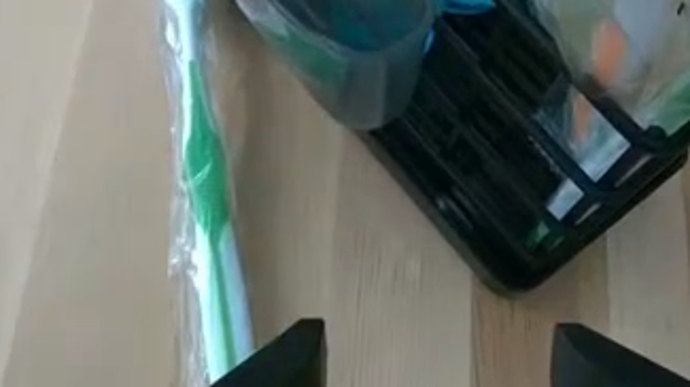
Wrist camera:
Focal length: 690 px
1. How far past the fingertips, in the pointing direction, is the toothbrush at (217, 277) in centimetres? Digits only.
9.6
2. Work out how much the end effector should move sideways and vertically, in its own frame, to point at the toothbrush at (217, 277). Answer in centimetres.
5.9 left / 2.5 down
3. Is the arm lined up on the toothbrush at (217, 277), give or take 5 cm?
no
